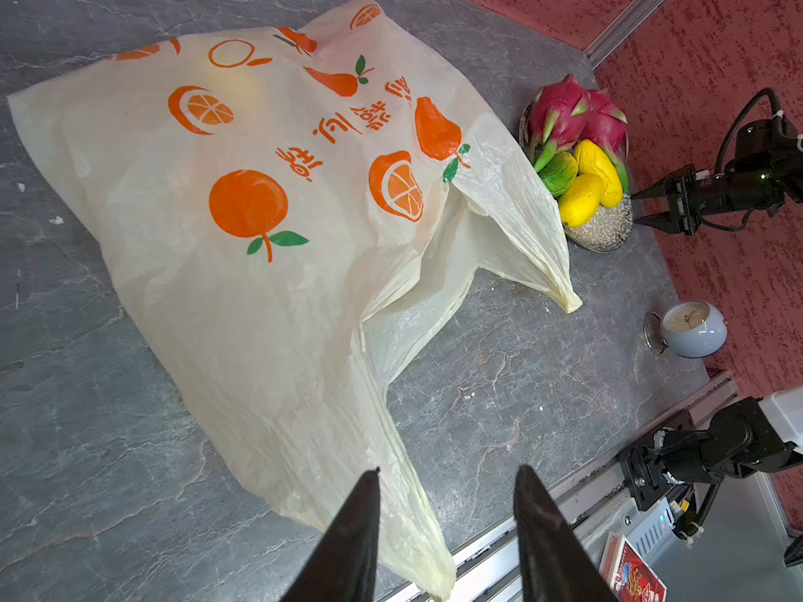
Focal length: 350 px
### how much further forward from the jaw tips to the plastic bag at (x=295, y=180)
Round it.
About 16 cm.

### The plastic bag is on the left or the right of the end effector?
Left.

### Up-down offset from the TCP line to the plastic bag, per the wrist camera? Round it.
Up by 4 cm.

